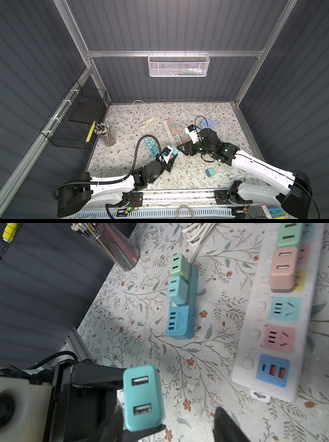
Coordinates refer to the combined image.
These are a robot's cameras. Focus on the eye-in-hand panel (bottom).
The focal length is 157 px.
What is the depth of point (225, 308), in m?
0.31
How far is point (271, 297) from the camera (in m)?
0.24
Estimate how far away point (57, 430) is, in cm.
13.4
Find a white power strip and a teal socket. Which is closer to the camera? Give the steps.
White power strip: at (301, 344), depth ≈ 20.1 cm
Teal socket: at (284, 309), depth ≈ 22.4 cm
Depths: 20.1 < 22.4
Closer to the camera: white power strip
